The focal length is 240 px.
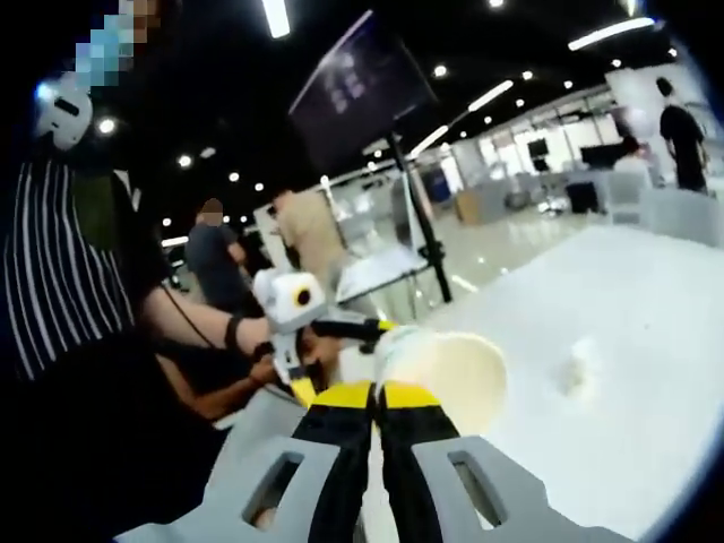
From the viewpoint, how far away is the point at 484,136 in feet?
15.538

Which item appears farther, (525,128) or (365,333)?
(525,128)

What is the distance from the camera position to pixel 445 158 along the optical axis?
5368 mm

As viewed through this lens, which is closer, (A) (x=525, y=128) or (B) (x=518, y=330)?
(B) (x=518, y=330)

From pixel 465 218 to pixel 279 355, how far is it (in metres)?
5.578

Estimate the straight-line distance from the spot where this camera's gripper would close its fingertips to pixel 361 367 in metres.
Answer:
0.473

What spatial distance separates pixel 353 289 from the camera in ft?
2.314

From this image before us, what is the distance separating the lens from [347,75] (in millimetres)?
499

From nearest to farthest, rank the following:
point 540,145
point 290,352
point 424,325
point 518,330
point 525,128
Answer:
point 290,352 < point 518,330 < point 424,325 < point 540,145 < point 525,128

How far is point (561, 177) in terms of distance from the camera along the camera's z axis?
376.5 centimetres

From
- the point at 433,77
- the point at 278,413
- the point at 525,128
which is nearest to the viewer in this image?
the point at 278,413

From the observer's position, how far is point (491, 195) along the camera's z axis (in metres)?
4.813

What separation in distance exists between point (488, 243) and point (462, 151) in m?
2.963

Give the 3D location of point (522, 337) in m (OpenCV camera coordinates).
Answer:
(0.315, 0.134, 0.431)

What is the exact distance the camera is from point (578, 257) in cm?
60.1

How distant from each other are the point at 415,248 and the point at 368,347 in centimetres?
29.1

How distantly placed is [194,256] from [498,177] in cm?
603.7

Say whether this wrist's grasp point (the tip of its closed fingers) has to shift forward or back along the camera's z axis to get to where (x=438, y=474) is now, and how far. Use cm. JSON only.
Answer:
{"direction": "back", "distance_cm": 8.2}

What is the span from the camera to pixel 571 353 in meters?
0.317

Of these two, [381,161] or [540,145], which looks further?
[381,161]

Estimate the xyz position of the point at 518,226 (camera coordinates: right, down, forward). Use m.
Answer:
(2.773, -0.927, 3.961)

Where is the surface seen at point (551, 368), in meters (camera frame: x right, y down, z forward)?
(0.316, 0.166, 0.318)

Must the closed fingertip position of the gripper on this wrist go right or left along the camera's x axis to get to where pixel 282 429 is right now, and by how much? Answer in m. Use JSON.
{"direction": "left", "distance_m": 0.151}

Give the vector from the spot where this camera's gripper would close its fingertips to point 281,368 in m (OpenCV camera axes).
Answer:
(-0.115, 0.049, 0.111)

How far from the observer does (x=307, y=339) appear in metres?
0.327

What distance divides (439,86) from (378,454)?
460.1 cm

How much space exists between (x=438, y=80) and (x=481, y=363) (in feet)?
14.291
